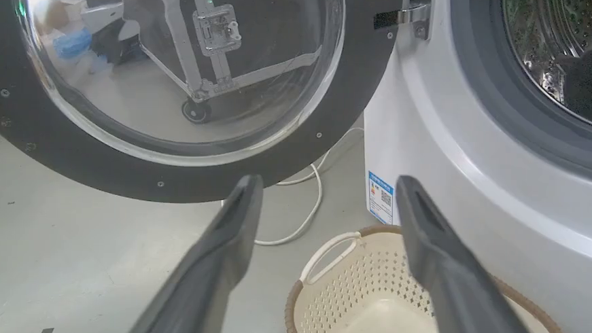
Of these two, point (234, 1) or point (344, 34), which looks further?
point (344, 34)

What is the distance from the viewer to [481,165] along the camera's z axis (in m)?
0.41

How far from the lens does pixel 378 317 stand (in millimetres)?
541

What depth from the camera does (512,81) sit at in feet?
1.23

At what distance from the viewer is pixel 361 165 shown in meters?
0.90

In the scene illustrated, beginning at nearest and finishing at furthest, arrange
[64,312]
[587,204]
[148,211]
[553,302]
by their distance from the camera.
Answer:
[587,204], [553,302], [64,312], [148,211]

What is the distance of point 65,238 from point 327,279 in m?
0.68

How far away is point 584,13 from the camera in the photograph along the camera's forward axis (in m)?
0.49

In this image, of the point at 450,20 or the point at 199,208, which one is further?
the point at 199,208

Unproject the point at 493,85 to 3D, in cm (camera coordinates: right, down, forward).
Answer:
(22.4, -9.2, 35.9)

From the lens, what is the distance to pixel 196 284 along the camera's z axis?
0.07 metres

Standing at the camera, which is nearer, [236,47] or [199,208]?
[236,47]

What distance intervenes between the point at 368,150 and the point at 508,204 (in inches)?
10.36

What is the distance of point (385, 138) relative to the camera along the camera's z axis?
1.789ft

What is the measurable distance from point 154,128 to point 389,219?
46.2cm

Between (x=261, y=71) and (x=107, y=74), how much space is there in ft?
0.50

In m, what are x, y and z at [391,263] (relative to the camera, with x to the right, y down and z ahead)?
(0.155, 0.157, 0.528)

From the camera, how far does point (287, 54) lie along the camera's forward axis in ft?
1.20

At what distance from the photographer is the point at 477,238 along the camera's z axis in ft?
1.45

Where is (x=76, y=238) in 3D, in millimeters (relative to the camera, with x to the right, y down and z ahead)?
(-520, 170, 815)

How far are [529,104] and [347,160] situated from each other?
1.912 ft

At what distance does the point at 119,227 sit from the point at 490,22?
85.7 cm

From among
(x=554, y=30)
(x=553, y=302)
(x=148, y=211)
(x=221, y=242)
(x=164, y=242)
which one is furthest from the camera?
(x=148, y=211)
